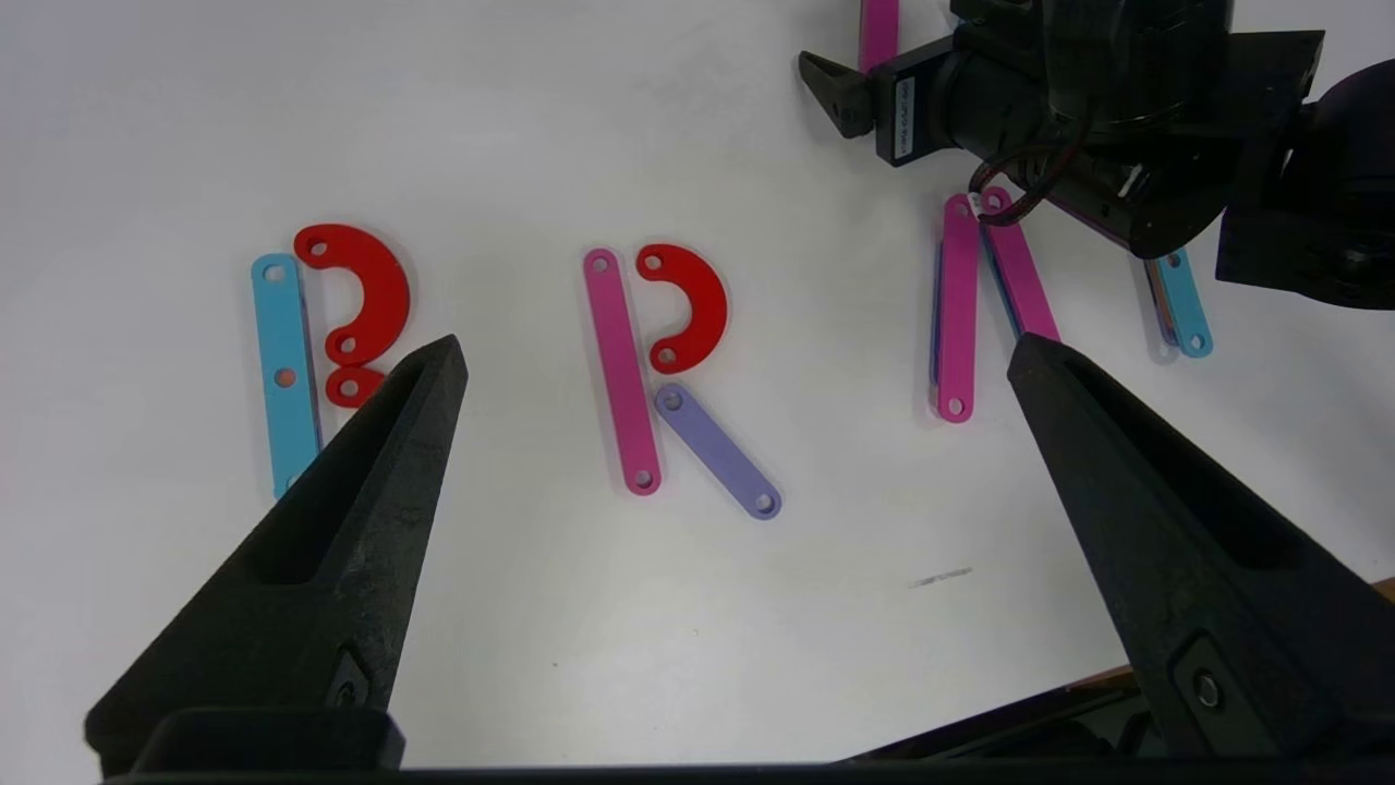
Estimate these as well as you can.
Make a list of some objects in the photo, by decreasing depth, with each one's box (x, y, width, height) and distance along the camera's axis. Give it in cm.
1. light blue plastic strip: [1151, 249, 63, 110]; 41.2 cm
2. magenta plastic strip: [982, 186, 78, 155]; 40.1 cm
3. magenta plastic strip: [932, 194, 49, 229]; 38.3 cm
4. red curved plastic piece: [636, 244, 92, 130]; 37.5 cm
5. purple plastic strip: [654, 384, 127, 136]; 36.6 cm
6. magenta plastic strip: [583, 249, 79, 247]; 35.7 cm
7. red curved plastic piece: [293, 224, 117, 184]; 34.4 cm
8. light blue plastic strip: [251, 254, 71, 245]; 32.8 cm

